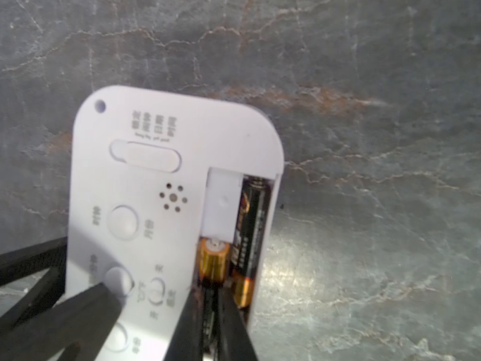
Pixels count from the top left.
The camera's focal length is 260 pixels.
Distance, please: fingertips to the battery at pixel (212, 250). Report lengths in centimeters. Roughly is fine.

2

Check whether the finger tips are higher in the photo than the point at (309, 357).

yes

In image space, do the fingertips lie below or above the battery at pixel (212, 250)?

below

